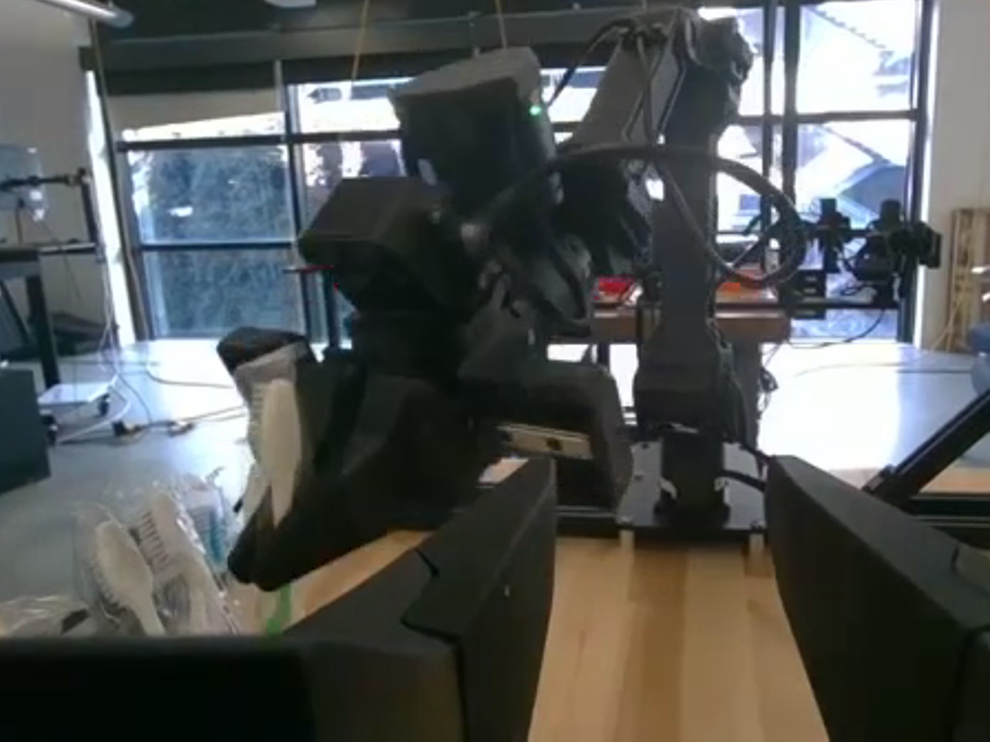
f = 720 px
* **the toothbrush at <120, 566> forward separation from the fingertips along the approach axis (centimeters):** 12.5
* **gripper-frame in-plane TCP move to the toothbrush at <120, 566> (centimeters; positive means left and down):** 19.2, 11.1
